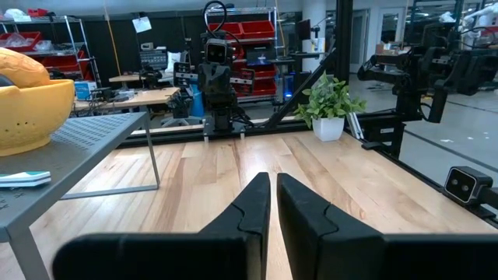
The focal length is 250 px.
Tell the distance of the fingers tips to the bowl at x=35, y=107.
~28.3 centimetres
